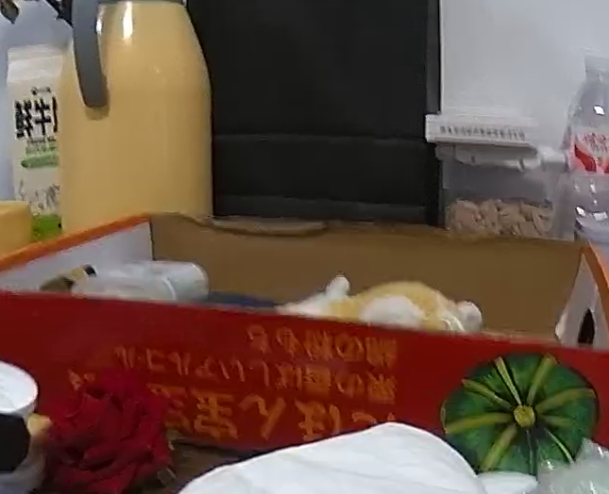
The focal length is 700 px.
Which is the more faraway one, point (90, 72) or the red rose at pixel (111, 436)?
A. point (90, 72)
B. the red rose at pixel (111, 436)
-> A.
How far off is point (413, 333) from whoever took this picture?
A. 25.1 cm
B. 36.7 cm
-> A.
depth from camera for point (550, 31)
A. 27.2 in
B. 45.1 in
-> A.
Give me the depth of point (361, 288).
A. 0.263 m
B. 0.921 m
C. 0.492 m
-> C.
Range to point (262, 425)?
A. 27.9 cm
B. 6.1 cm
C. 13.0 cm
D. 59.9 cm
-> A.
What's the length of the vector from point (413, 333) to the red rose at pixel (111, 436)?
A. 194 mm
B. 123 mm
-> B.
